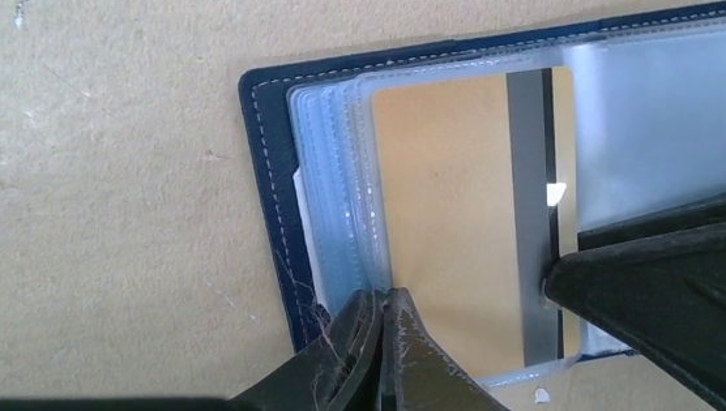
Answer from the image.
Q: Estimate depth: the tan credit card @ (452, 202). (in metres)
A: The depth is 0.146 m.
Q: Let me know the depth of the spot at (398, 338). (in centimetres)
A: Looks like 10.3 cm.
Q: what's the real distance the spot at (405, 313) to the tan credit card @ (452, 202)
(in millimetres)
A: approx 38 mm
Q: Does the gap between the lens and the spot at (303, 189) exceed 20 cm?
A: Nope.
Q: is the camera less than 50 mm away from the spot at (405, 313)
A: Nope.
